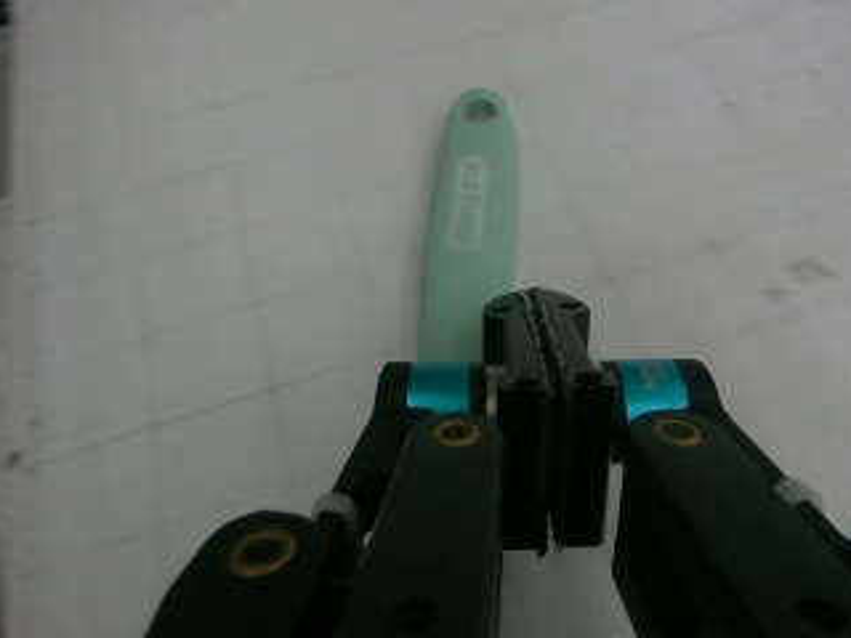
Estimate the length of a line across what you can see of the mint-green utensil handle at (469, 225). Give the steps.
True size ≈ 2.0 cm
Edges: (428, 222), (518, 229)
Size in pixels = √((518 - 428)² + (229 - 222)²) = 90 px
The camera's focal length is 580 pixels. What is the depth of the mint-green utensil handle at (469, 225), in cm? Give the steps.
Distance from the camera = focal length × true size / size in pixels = 580 × 2.0 / 90 = 12.9 cm
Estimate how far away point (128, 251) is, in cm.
12.9
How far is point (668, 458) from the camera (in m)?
0.065
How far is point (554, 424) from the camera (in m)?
0.076
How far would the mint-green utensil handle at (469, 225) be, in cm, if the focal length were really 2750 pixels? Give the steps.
Distance from the camera = focal length × true size / size in pixels = 2750 × 2.0 / 90 = 61.1 cm
